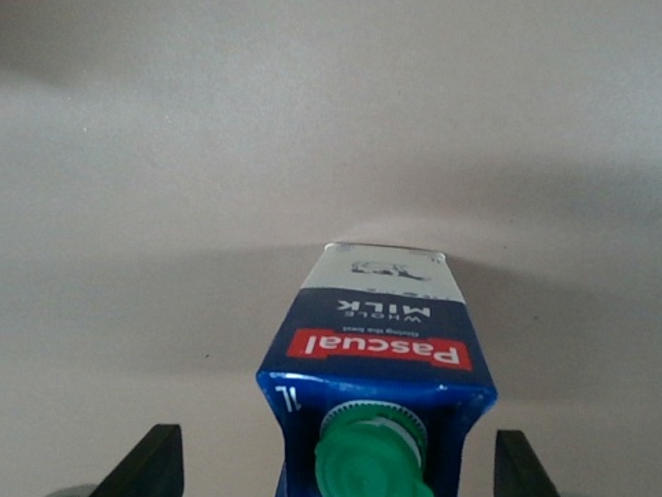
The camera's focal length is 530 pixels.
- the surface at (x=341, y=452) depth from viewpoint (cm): 13.4
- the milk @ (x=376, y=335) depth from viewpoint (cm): 17.3
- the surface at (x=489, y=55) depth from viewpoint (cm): 30.1
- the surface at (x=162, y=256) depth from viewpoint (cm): 34.6
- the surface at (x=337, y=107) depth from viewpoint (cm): 31.6
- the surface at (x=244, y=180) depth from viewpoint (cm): 33.0
